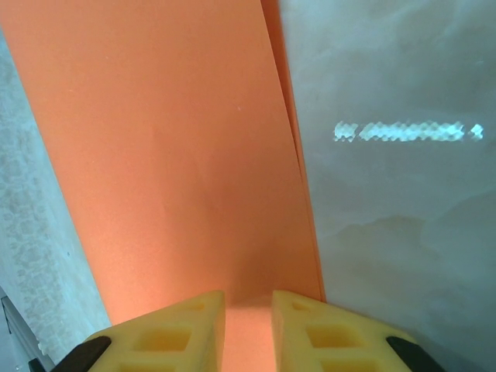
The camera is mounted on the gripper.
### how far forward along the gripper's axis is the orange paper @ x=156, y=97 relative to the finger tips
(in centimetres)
4.1 cm along the approach axis.

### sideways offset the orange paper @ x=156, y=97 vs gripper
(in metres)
Around 0.033 m to the left.

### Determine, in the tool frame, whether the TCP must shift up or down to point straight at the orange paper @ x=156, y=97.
Shift up.

